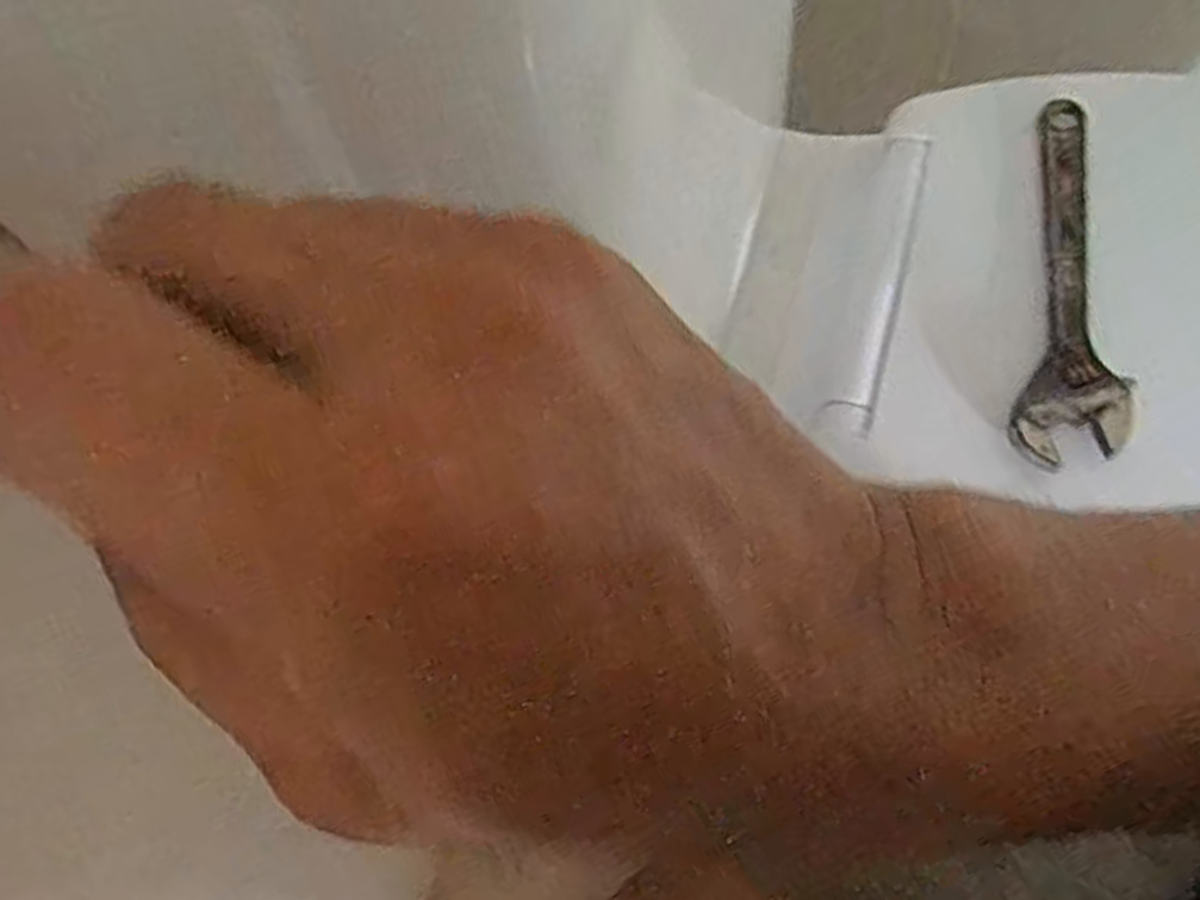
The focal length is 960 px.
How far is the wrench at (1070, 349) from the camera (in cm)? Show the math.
Edge pixels: (1063, 99), (1061, 467)
True span across the view ~ 16.6 cm
Span in pixels = sqrt((1063 - 1061)**2 + (467 - 99)**2) = 368 px
Depth = focal length * true span / span in pixels = 960 * 16.6 / 368 = 43.3 cm
